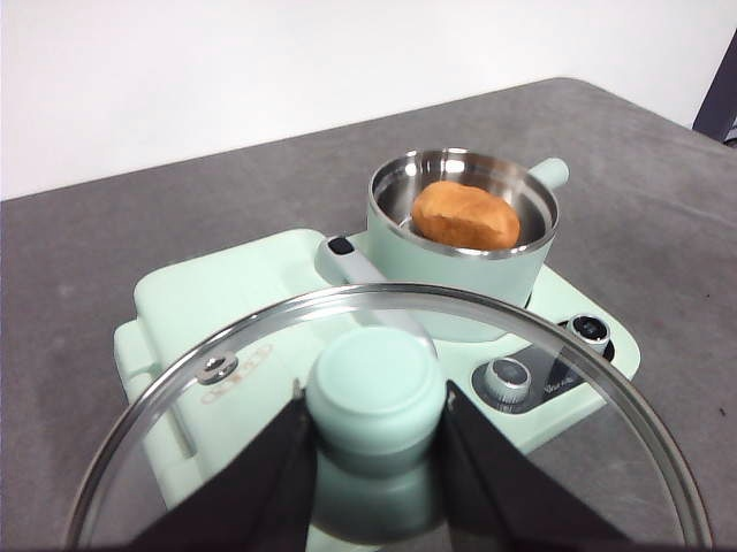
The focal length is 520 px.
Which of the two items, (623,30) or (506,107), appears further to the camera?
(623,30)

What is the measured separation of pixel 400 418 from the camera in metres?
0.103

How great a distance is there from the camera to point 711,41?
50.50 inches

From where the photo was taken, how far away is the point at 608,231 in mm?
654

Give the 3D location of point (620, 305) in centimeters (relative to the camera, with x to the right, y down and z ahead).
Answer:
(25.5, 3.1, 55.3)

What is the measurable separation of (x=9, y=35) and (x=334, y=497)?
0.629m

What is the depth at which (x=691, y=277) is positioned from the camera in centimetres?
59.6

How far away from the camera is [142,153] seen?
67.9 centimetres

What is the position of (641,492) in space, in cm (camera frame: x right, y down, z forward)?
(7.0, 5.7, 13.8)

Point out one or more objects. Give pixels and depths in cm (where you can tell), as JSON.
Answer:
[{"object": "orange-brown potato", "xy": [465, 215], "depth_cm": 41.8}, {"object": "glass lid", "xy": [392, 424]}, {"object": "small steamer", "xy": [461, 247]}]

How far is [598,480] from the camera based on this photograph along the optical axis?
14.7 cm

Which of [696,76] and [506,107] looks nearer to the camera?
[506,107]

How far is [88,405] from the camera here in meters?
0.419

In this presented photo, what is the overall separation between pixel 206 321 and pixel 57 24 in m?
0.403

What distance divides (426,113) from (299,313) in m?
0.750

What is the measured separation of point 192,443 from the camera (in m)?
0.160

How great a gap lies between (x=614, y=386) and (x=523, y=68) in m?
0.941

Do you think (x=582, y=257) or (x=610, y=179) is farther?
(x=610, y=179)
